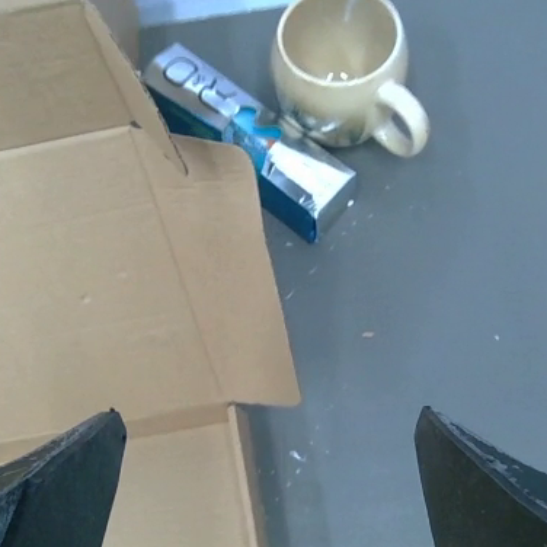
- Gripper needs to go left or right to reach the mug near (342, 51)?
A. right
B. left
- A.
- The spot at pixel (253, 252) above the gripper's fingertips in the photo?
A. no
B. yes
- B.
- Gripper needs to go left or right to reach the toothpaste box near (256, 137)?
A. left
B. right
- A.
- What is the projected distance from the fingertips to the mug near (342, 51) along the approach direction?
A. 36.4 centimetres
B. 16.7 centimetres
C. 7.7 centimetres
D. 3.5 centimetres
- A.
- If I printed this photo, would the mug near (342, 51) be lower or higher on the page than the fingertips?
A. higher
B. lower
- A.
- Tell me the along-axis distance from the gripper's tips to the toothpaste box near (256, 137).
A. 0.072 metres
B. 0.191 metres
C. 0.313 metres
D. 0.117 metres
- C.
